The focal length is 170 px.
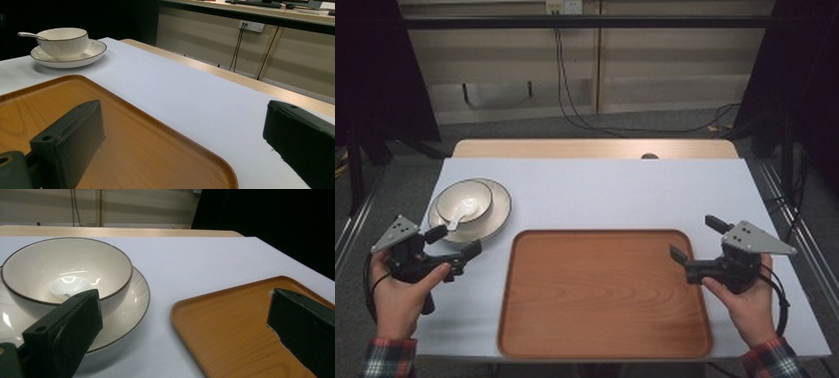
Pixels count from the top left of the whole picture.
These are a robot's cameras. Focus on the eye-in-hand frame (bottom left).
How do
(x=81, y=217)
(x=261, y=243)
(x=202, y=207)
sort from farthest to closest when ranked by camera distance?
(x=202, y=207), (x=81, y=217), (x=261, y=243)

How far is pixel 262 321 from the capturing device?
0.286 metres

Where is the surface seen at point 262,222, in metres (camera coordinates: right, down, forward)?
(0.651, -0.424, 1.177)

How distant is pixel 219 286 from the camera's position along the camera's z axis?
344 mm

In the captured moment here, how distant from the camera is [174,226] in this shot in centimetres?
183.4

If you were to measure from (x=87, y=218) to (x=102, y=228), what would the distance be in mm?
1025

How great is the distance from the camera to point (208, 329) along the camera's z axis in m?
0.244

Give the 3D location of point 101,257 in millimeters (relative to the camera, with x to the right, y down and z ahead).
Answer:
(-85, -33, 219)

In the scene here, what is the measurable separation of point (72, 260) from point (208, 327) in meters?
0.202

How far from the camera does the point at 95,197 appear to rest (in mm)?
1248

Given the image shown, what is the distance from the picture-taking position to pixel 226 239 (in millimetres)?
581

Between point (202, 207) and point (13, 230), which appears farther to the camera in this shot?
point (202, 207)

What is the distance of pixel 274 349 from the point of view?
0.244m

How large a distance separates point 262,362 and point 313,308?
0.192 metres

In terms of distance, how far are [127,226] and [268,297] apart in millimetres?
1405

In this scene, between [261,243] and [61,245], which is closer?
[61,245]

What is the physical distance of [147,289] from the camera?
0.237 m
